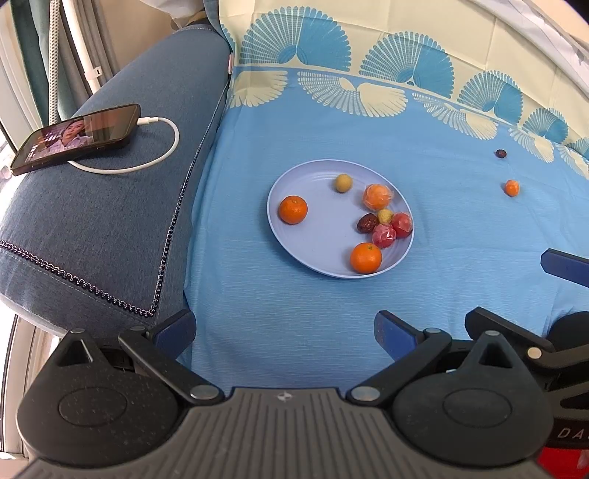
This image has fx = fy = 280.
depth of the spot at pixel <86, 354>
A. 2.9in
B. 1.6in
A

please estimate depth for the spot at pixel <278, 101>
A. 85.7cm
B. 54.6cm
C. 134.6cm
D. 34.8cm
B

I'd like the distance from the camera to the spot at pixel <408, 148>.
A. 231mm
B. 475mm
B

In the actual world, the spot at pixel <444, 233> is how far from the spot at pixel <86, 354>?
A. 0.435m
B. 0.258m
A

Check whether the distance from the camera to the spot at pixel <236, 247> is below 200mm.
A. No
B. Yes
A

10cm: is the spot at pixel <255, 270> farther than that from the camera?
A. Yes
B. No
A

